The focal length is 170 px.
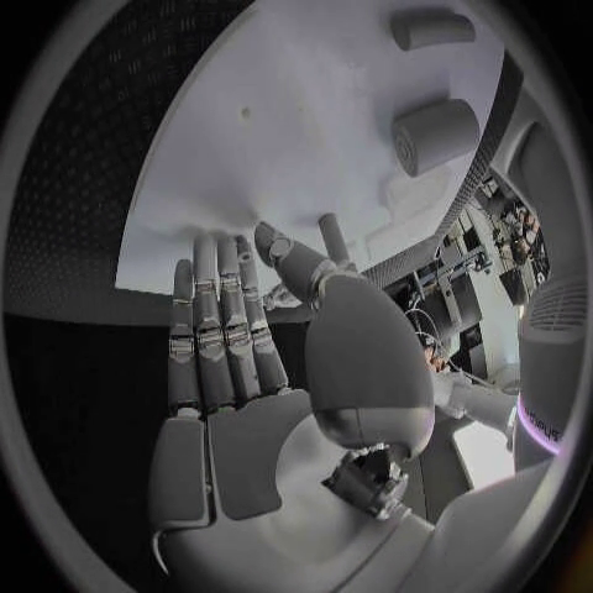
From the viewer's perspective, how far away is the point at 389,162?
0.109m

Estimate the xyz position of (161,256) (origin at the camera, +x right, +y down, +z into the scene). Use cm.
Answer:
(-11.3, -2.7, 11.7)

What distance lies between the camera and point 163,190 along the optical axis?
71 millimetres

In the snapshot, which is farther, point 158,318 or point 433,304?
point 433,304

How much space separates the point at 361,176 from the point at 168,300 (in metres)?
0.272

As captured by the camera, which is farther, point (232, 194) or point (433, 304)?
point (433, 304)

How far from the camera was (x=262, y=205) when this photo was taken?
0.115m

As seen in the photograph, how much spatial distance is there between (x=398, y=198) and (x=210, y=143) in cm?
18.6

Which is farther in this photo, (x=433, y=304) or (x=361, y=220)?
(x=433, y=304)

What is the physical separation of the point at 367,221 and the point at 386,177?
0.062 meters

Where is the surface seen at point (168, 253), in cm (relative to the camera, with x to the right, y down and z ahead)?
(-10.6, -2.9, 11.8)

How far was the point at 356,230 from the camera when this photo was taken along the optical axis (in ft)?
0.640

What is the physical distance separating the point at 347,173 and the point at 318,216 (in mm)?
45

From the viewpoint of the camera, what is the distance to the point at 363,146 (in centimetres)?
9.3

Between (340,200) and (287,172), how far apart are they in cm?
6.4

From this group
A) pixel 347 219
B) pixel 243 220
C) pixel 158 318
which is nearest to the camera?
pixel 243 220

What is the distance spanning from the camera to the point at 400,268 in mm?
491

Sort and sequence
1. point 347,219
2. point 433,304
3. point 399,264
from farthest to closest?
point 433,304
point 399,264
point 347,219

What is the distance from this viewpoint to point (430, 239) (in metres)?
0.320

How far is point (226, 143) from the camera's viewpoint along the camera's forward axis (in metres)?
0.066

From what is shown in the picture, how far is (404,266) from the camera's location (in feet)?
1.588

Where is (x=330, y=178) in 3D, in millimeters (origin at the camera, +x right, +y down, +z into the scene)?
(29, -71, 113)

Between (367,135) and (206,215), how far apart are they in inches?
4.71
